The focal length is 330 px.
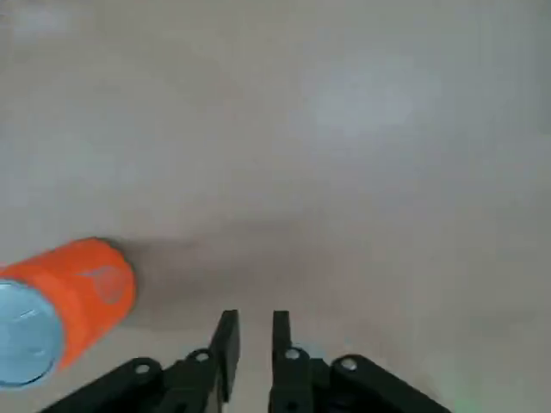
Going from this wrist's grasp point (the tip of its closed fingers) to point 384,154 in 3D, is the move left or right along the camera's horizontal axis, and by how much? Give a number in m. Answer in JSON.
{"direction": "right", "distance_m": 0.202}

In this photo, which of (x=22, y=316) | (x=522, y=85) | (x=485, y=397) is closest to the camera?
(x=22, y=316)

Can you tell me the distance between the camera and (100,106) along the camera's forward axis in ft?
2.022

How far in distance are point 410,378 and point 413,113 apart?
51.4 centimetres

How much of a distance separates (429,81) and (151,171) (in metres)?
0.525

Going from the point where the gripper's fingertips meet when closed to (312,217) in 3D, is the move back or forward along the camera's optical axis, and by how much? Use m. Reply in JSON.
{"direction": "forward", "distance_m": 0.468}

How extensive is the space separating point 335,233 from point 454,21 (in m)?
0.415

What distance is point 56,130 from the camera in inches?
24.75

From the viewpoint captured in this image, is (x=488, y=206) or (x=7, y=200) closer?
(x=488, y=206)

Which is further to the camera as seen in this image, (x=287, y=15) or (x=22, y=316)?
(x=287, y=15)

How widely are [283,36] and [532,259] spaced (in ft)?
1.987

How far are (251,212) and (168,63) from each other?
1.014ft

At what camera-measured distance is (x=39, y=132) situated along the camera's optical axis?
631mm

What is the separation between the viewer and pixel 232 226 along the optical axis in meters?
0.636

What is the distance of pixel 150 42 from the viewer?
23.41 inches

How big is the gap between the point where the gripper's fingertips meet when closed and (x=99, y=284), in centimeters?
46.7

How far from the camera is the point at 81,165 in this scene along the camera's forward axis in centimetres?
63.6

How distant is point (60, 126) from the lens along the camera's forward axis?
627 millimetres

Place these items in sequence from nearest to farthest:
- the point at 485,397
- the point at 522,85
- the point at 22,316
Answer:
1. the point at 22,316
2. the point at 522,85
3. the point at 485,397

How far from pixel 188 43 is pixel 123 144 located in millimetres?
222

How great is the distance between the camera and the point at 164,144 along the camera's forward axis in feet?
2.035

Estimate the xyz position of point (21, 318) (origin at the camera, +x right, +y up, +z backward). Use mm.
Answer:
(-353, -153, -457)

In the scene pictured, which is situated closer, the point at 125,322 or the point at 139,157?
the point at 139,157

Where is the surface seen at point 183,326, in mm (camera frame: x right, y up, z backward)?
(-189, -241, -675)

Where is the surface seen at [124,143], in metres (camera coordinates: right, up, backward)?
(-0.286, 0.122, -0.624)

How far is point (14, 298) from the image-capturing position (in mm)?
453

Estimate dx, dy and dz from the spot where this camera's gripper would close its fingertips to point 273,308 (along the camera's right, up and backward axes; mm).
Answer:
(2, -144, -501)
